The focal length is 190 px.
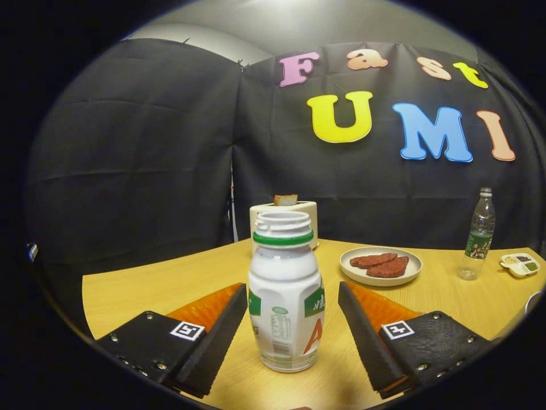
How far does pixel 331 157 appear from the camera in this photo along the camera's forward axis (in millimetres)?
725

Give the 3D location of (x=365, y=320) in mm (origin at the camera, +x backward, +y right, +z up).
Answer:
(-75, 49, -74)

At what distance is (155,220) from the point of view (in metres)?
0.657

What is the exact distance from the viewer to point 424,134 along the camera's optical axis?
502mm

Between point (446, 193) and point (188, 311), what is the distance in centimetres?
81.0

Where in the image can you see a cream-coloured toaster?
[309,220]

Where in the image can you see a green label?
[478,234]

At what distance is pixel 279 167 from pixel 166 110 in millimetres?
636

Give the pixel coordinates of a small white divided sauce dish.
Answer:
(520, 264)

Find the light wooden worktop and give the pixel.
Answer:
[155, 284]

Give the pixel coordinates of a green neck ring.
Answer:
[284, 241]

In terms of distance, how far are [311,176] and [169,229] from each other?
66.8 centimetres

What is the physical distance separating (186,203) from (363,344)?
837 mm

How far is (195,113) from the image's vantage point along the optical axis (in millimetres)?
751

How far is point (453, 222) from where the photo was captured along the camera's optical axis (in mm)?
459

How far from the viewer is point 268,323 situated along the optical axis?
9.9cm

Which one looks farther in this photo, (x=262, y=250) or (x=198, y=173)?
(x=198, y=173)

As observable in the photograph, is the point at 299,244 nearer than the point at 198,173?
Yes

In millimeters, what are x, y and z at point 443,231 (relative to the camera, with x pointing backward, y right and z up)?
(-486, 647, -111)

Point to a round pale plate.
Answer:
(380,276)

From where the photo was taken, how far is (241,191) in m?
0.971

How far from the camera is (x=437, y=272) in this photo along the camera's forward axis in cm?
25.5

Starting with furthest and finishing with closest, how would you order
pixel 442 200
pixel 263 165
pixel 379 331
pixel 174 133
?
pixel 263 165, pixel 174 133, pixel 442 200, pixel 379 331
